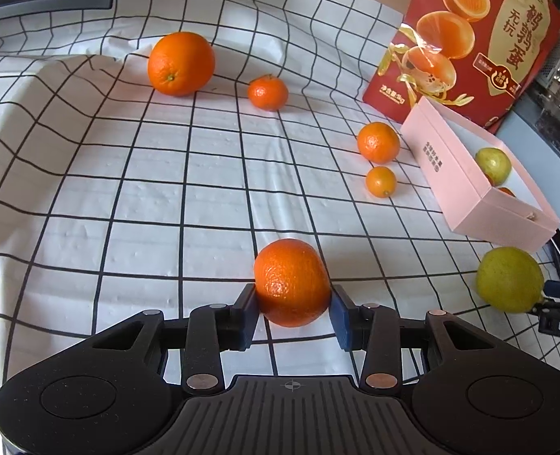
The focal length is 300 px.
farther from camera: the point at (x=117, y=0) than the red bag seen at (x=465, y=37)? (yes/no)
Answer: No
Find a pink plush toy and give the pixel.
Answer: Not in view
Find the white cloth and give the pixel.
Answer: (x=87, y=203)
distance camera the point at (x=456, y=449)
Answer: Around 37 mm
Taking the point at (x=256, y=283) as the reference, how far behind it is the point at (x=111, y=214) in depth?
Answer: Around 39 mm
